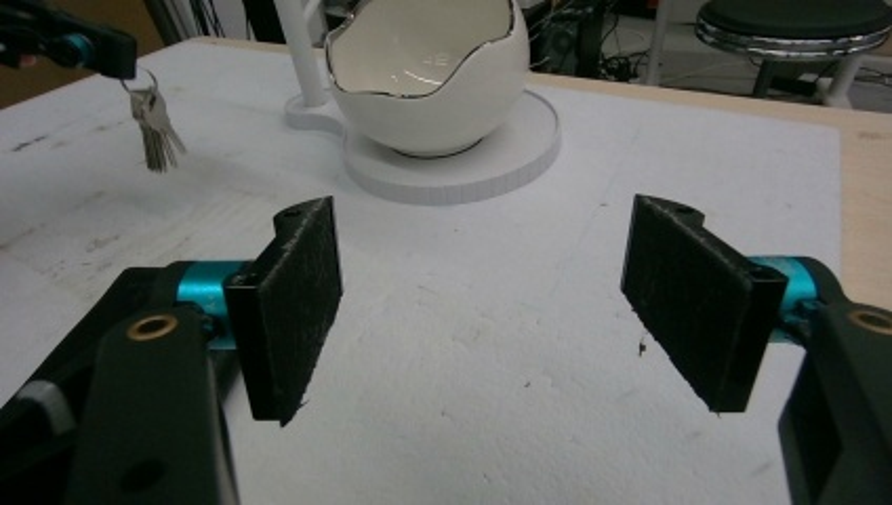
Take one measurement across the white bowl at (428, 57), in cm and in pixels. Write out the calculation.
Actual span ≈ 12.5 cm
Opposite edges: (333, 78), (524, 78)
Span in pixels = 524 - 333 = 191 px
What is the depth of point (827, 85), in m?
1.567
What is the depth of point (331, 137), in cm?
39.2
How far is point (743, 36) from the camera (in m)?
0.842
